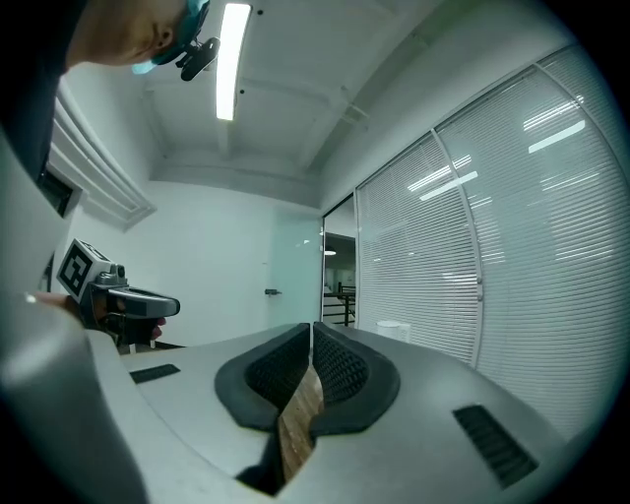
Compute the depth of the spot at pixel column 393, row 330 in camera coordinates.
0.72 m.

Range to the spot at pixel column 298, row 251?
2.37 m.

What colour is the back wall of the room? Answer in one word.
White

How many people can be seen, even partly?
Just one person

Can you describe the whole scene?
This is a wide fisheye view from a gripper with dark textured jaws, inside a bright room with an open doorway. Glass panels with blinds line the right side, and a person leans in at the upper left. Another handheld device with a black and white square marker is visible on the left.

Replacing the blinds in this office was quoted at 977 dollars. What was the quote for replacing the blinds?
The quote for replacing the blinds was 977 dollars.

